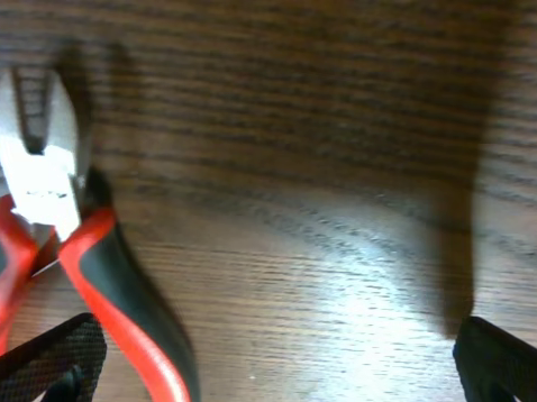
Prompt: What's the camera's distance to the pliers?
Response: The depth is 7.2 cm.

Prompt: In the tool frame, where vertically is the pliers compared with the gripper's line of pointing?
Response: Shift 3.8 cm up to line up.

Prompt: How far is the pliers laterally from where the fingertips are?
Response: That's 4.7 cm left.

